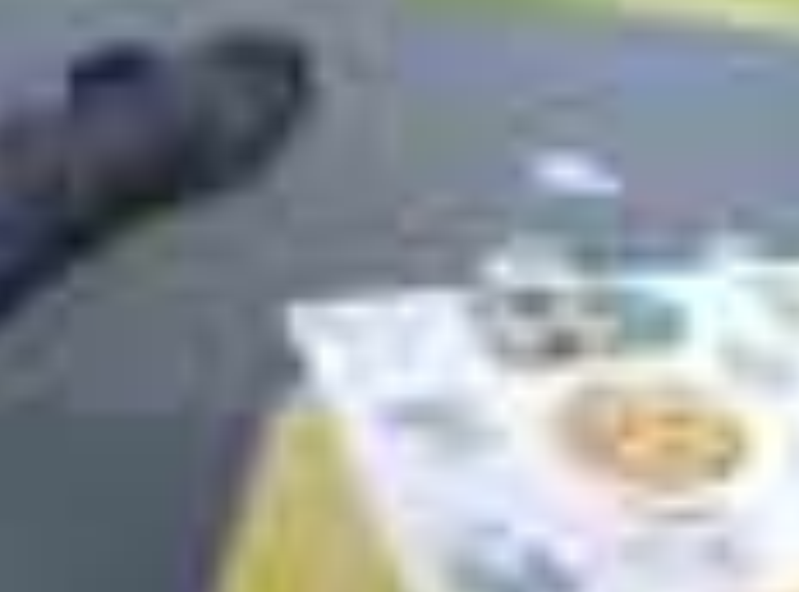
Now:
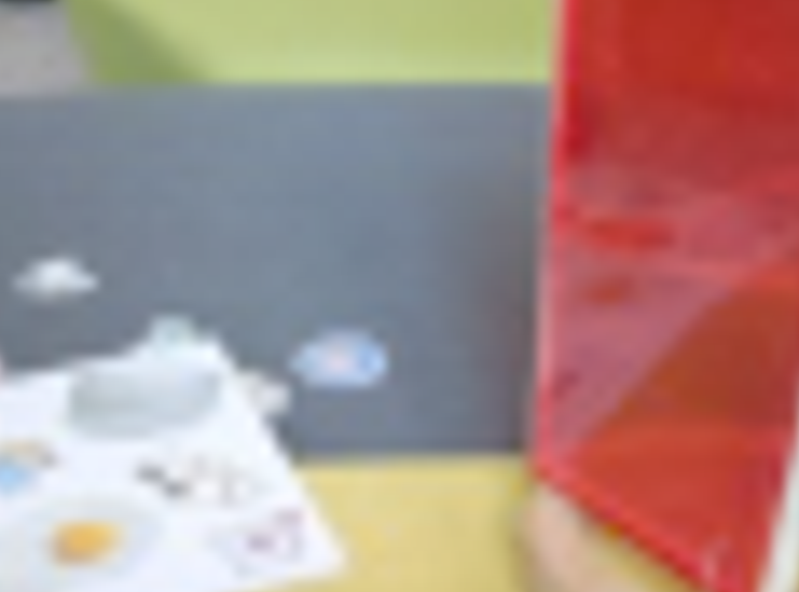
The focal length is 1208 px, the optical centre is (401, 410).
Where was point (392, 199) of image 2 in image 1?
out of view
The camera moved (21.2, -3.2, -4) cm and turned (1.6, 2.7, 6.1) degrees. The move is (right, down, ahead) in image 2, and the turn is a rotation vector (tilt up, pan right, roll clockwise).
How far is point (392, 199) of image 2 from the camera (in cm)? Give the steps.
Same point in image 1: out of view, so can't triangulate
Depth ≈ 65.1 cm
